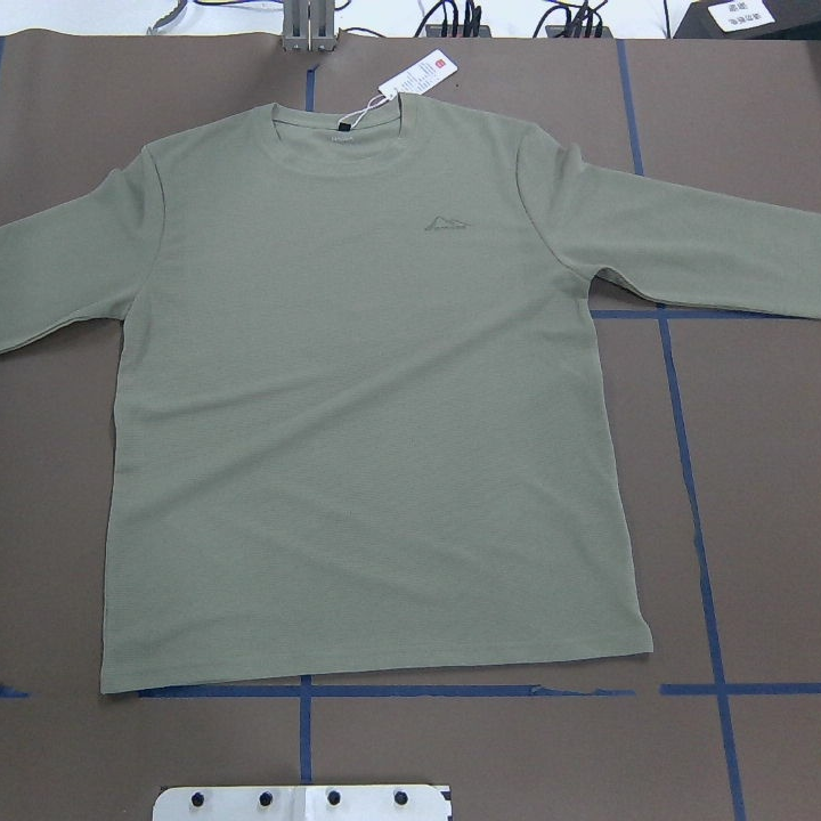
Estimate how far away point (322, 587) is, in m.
0.789
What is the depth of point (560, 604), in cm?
78.8
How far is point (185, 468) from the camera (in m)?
0.828
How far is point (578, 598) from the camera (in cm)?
78.8
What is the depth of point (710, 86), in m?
1.021
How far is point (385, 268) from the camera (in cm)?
92.4
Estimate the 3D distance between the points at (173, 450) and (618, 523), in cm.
46.4
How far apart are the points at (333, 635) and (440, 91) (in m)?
0.684
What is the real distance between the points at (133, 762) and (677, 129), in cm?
94.5
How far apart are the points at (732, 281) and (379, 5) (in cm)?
66.8
